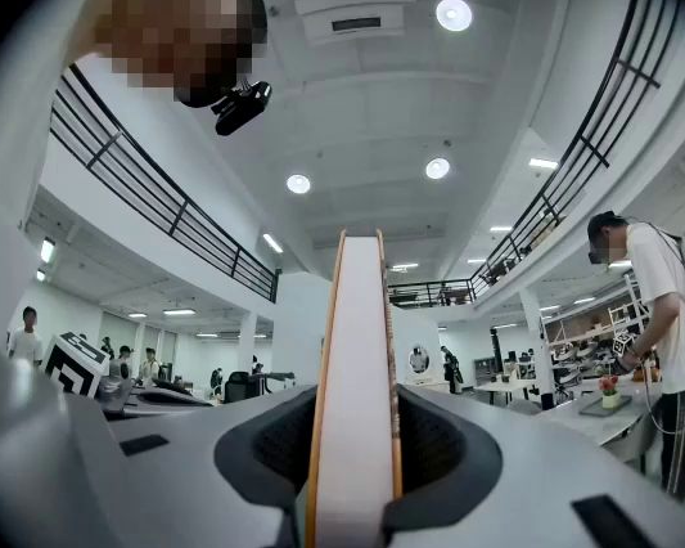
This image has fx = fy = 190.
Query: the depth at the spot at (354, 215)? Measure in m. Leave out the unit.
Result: 6.40
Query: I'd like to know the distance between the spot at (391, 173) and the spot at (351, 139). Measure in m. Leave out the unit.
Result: 1.42
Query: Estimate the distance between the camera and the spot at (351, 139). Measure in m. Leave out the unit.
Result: 4.15
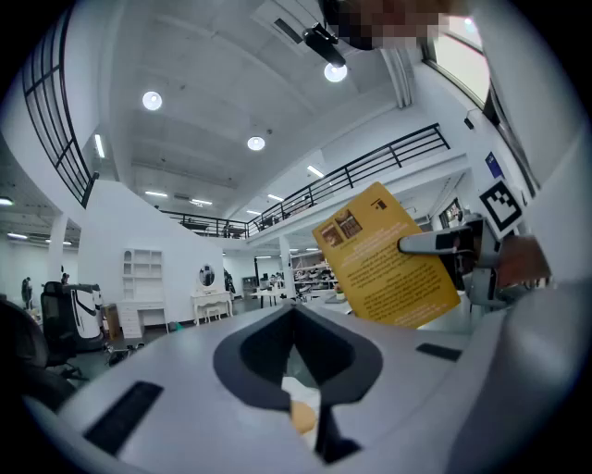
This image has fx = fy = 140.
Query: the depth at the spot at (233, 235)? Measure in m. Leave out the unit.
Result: 6.50
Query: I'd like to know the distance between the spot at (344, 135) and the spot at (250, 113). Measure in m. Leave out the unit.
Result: 3.09
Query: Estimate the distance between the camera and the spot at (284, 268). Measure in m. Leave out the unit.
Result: 4.63
